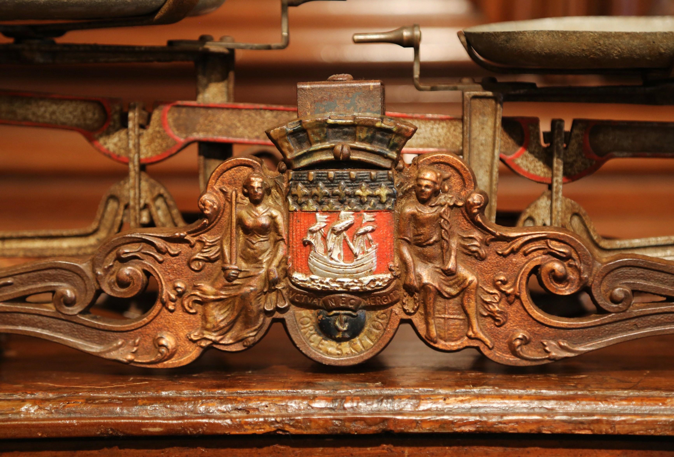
<question>More than 70 mm wide: is that true of the coat of arms shield? Return a boolean.</question>
<answer>False</answer>
<question>how long the figure holding sword at (245, 270) in real life
Roughly is fine. Tell me briefly.</question>
<answer>Probably 69 mm.</answer>
<question>what's the real distance the coat of arms shield at (341, 229) to the figure holding sword at (245, 270)
Roughly is fine. Tell me briefly.</question>
<answer>Straight line: 43 mm.</answer>
<question>Length of the allegorical female figure at (434, 254) (longest side)? Roughly is fine. Answer in a sentence.</question>
<answer>It comes to about 70 mm.</answer>
<question>What is the real-world size of the sword at (232, 234) at its longest? Roughly is fine. Answer in a sentence.</question>
<answer>I make the sword at (232, 234) about 32 mm.</answer>
<question>What depth does the camera see the coat of arms shield at? Roughly is fine. Tell me briefly.</question>
<answer>Approximately 452 mm.</answer>
<question>Find the depth of the sword at (232, 234). Roughly is fine. Answer in a sentence.</question>
<answer>Its depth is about 463 mm.</answer>
